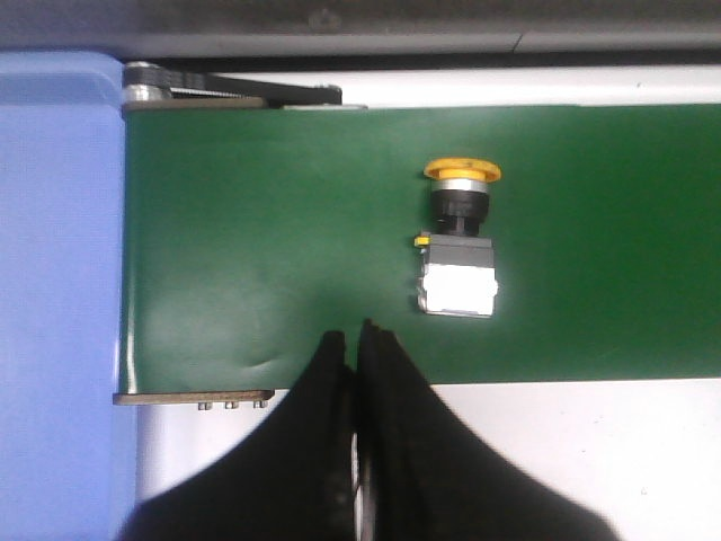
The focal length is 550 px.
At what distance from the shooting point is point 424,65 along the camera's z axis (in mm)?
364

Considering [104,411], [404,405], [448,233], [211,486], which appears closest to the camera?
[211,486]

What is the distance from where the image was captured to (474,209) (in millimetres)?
284

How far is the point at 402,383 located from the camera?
9.3 cm

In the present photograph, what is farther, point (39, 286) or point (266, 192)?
point (39, 286)

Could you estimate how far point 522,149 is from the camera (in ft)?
0.98

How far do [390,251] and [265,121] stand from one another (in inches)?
3.86

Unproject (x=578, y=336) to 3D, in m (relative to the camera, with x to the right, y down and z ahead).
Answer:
(0.112, 0.047, 0.287)

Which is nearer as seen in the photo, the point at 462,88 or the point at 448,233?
the point at 448,233

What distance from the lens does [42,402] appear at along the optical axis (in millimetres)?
341

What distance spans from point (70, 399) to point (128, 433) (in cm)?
5.5

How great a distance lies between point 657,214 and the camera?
0.967 feet

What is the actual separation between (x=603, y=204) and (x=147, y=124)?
0.811 feet

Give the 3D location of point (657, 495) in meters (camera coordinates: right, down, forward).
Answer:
(0.182, 0.153, 0.342)

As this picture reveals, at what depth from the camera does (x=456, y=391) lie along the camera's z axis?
13.84 inches

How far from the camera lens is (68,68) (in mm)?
343

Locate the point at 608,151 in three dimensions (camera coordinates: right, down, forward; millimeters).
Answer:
(133, -50, 299)

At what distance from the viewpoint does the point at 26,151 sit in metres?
0.36

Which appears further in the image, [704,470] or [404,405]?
[704,470]

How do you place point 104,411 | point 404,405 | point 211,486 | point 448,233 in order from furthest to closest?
point 104,411 > point 448,233 > point 404,405 > point 211,486

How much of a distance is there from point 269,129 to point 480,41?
13.6 cm

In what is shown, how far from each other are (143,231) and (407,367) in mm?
229

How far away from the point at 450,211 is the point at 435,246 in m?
0.02
